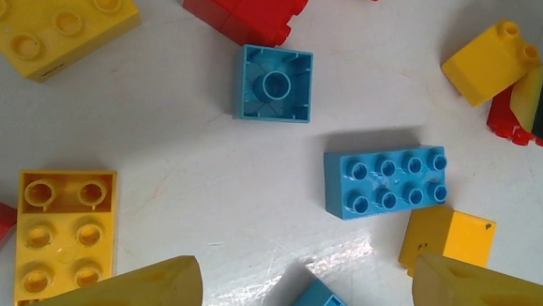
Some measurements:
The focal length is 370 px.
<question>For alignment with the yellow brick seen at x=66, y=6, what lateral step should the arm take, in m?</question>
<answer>Left: 0.088 m.</answer>
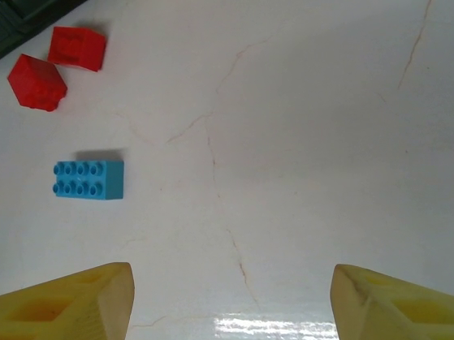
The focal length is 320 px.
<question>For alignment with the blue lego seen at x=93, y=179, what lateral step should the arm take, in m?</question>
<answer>Left: 0.111 m.</answer>
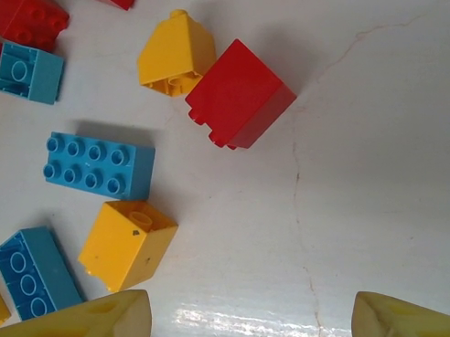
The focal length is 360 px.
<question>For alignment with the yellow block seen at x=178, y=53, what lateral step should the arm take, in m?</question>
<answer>Left: 0.036 m.</answer>
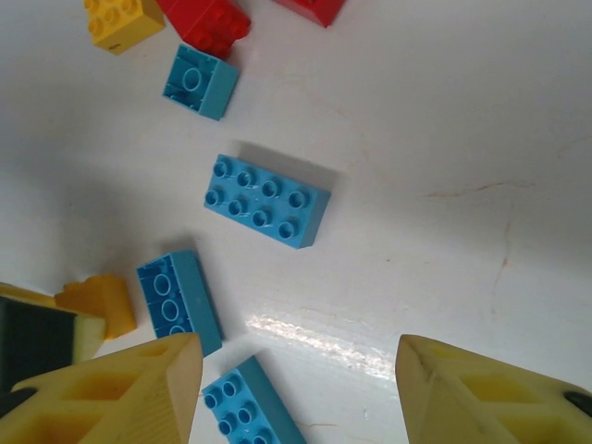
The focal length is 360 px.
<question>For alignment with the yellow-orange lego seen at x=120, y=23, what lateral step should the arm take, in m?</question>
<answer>Left: 0.114 m.</answer>
